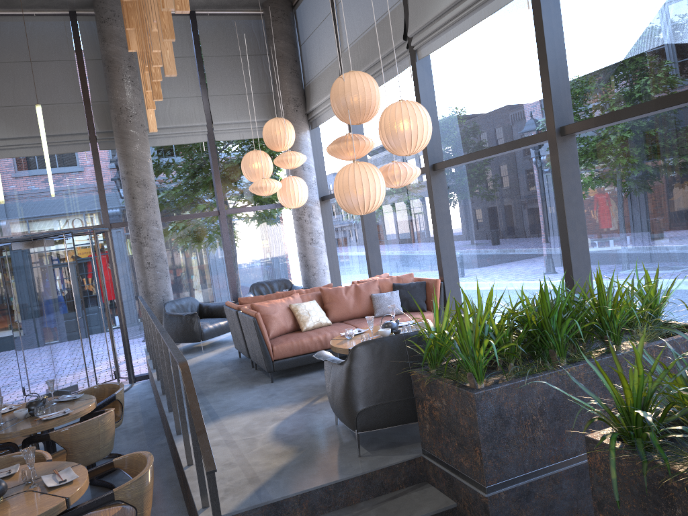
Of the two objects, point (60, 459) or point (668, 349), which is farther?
point (60, 459)

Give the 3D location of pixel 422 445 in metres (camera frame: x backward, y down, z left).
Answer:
(-3.73, 1.18, -0.49)

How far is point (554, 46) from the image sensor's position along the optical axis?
4794mm

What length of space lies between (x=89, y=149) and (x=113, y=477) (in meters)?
5.61

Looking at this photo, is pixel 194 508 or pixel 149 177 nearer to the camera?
pixel 194 508

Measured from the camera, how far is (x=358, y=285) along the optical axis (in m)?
6.99

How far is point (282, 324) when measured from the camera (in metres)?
6.45

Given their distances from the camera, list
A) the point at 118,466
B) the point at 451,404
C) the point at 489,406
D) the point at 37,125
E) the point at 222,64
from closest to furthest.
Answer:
the point at 489,406 → the point at 451,404 → the point at 118,466 → the point at 37,125 → the point at 222,64

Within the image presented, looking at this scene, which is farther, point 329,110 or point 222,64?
point 222,64

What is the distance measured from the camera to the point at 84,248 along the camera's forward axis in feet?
31.9

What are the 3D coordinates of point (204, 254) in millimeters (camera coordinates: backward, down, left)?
(-10140, -51, 2373)

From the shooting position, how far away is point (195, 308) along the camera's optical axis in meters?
9.16

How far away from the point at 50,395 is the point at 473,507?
7774 millimetres

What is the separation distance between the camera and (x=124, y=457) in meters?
3.92

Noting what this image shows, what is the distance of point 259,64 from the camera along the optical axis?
1028 centimetres

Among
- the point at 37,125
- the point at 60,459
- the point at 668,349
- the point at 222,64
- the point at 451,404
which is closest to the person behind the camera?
the point at 451,404

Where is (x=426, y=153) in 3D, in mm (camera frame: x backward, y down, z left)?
(-6740, -1182, -931)

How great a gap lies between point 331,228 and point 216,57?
11.4 feet

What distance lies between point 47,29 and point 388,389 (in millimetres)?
8354

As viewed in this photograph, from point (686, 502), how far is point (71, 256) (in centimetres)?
830

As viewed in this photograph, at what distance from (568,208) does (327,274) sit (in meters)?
5.80

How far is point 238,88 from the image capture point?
33.3ft

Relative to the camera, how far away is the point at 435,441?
3.57 m
